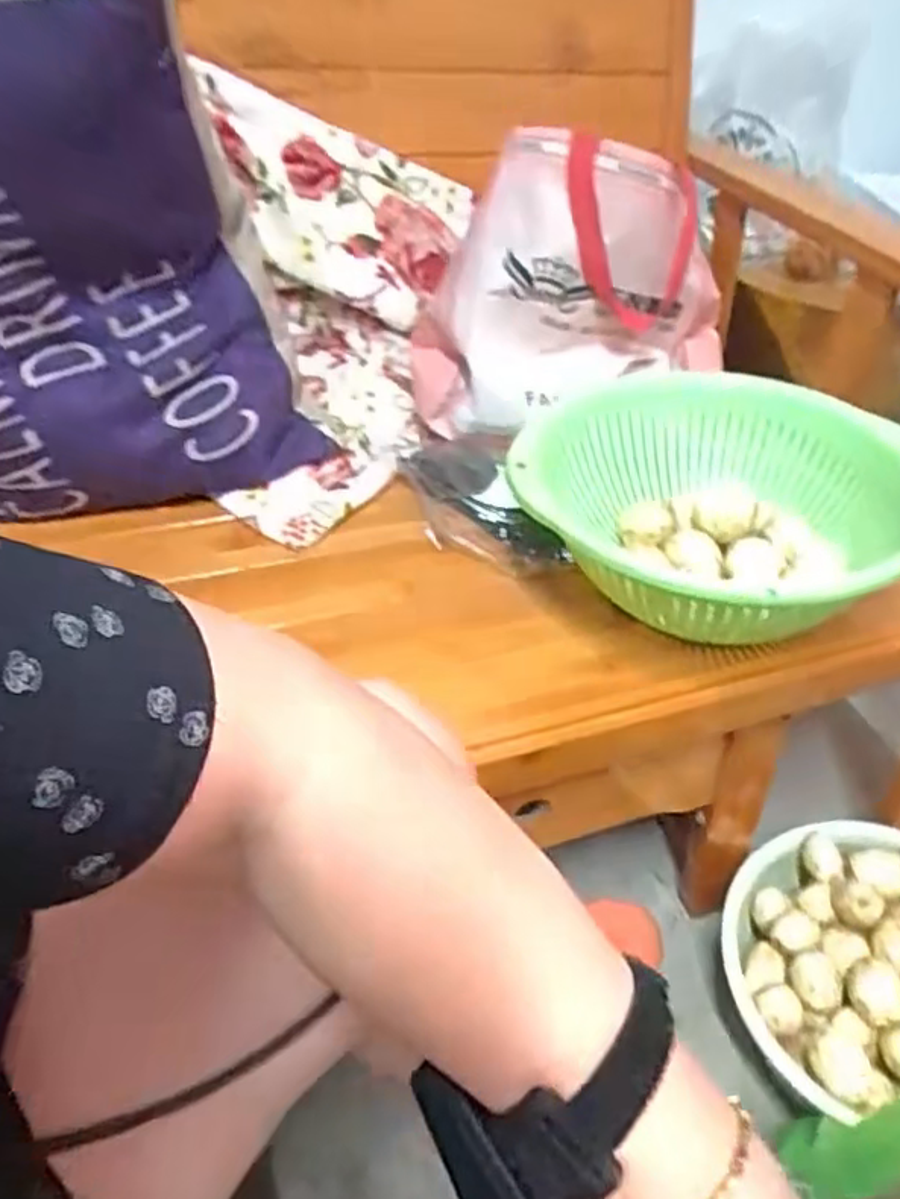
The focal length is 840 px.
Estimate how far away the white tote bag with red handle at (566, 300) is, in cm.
77.3
